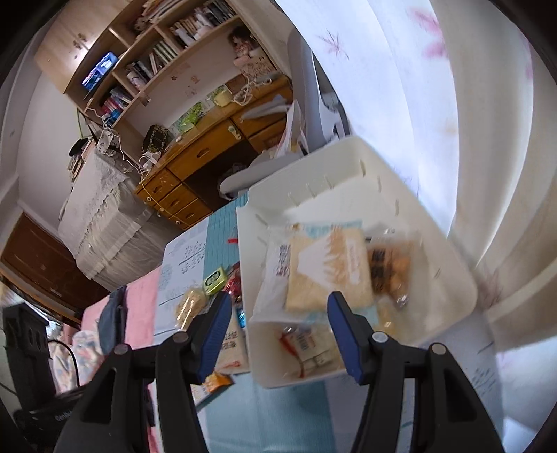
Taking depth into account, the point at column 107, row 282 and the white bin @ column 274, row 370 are 2510 millimetres apart.
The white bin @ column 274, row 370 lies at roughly 226 millimetres from the camera.
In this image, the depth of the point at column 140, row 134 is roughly 1342 millimetres.
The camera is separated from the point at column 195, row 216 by 1449 millimetres.
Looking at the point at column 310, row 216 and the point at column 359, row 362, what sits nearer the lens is the point at column 359, row 362.
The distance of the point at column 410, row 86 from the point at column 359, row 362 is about 239 millimetres.
